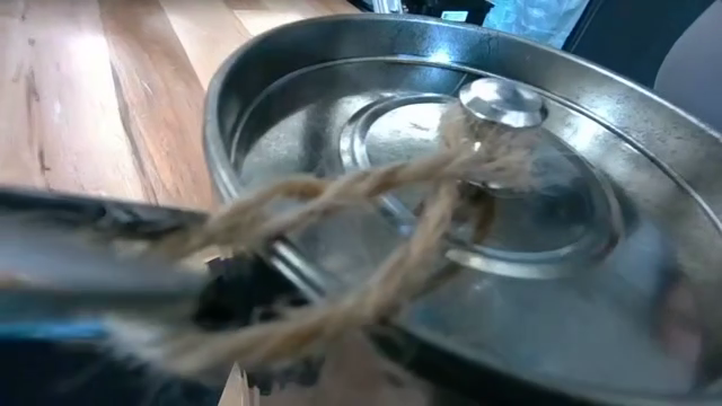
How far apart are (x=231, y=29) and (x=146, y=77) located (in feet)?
0.31

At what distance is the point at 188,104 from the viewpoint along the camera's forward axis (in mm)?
189

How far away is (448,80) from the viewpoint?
0.22m

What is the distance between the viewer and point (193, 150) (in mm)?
163

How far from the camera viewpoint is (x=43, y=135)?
153 mm

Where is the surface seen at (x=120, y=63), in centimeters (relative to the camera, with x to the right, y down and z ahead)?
(-13.8, -8.1, 20.6)

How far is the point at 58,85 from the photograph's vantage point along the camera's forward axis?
0.18 m

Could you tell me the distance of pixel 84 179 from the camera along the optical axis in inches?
5.41

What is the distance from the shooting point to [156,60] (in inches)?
8.52

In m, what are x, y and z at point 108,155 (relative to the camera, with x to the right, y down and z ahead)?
(-0.106, -0.021, 0.150)

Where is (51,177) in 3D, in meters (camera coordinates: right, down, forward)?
(-0.117, -0.011, 0.136)

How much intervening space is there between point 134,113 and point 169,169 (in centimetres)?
4.9

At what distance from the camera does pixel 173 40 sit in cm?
23.9

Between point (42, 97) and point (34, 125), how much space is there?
25 mm

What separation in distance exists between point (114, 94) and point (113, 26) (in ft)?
0.30

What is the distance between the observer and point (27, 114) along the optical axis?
6.35 inches
